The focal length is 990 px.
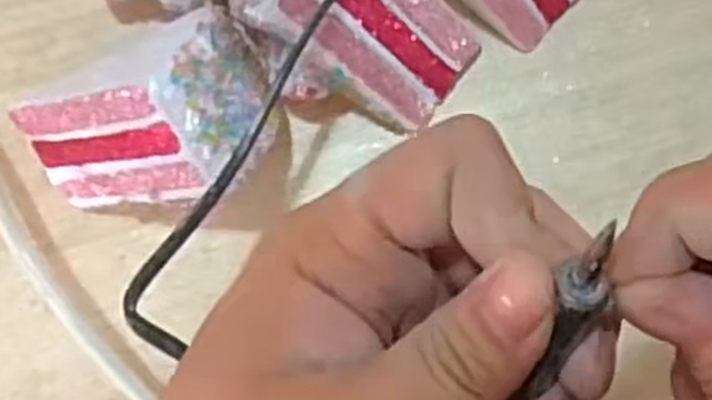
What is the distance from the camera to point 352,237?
21.0 cm

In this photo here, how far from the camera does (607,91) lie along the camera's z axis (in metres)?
0.404

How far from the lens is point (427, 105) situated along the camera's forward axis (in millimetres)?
398

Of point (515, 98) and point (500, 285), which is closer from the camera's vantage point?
point (500, 285)

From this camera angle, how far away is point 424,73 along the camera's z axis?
0.391 metres

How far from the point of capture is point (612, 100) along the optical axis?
1.323ft

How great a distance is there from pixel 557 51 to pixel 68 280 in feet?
0.709

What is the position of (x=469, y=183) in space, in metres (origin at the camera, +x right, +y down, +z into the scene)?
(0.024, -0.003, 0.202)

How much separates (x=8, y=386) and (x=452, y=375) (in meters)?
0.265

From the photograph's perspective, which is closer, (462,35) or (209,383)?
(209,383)

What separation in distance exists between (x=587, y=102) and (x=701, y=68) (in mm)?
52

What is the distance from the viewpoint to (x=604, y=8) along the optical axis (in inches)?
15.90

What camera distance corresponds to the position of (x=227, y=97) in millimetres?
358

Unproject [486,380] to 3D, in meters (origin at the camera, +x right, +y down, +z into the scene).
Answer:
(0.026, 0.036, 0.199)

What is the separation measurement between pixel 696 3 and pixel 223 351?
0.284 metres

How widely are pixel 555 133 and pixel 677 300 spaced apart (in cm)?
22.4

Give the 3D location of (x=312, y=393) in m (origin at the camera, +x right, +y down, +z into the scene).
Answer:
(-0.008, 0.037, 0.194)

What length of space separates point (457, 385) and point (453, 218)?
0.110 feet

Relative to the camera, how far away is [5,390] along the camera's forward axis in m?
0.411

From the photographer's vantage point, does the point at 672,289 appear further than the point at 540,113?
No

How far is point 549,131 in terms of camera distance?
0.405 m
